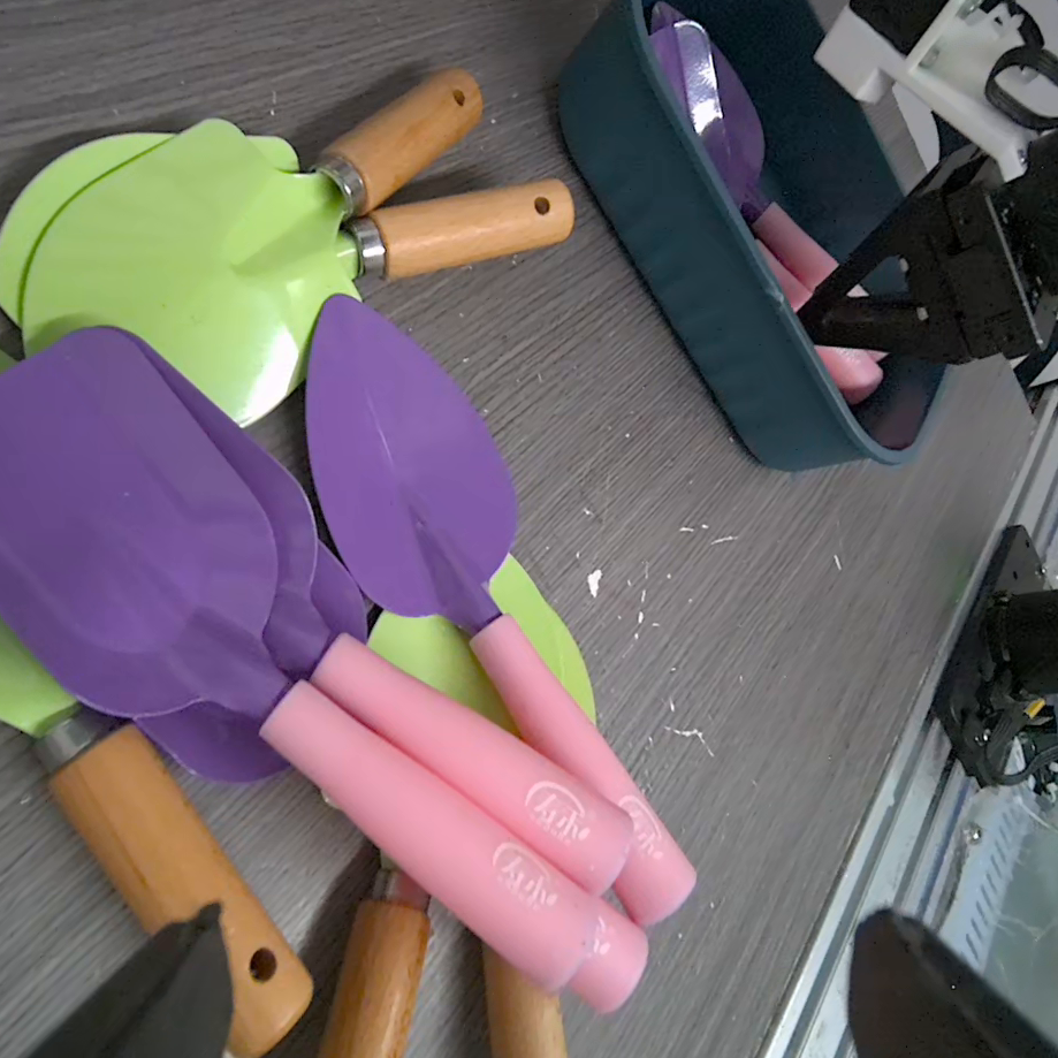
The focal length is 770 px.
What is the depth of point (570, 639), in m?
0.28
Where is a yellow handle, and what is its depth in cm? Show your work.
Pixel: (141, 827)
Endpoints: (86, 749), (285, 1034)
Size in the image = sqrt((285 - 86)^2 + (1034 - 749)^2) = 348 px
Physical size: about 7.8 cm
Distance from the camera = focal length * physical size / size in the image = 770 * 7.8 / 348 = 17.3 cm
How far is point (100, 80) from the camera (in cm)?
22.9
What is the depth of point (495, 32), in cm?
33.9
